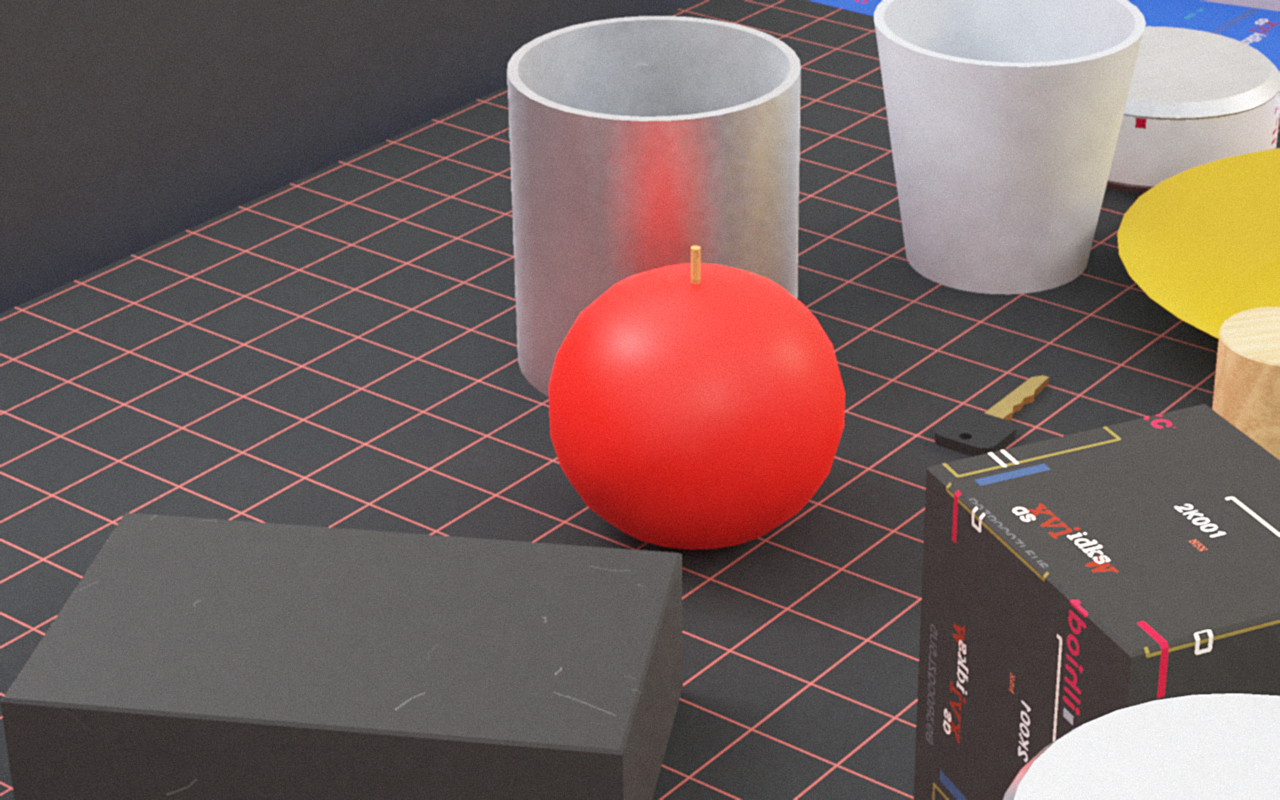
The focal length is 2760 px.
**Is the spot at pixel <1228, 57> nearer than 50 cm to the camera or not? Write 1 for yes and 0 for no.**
0

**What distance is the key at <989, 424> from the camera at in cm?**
81.8 cm

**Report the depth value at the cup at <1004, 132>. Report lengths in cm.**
86.9 cm

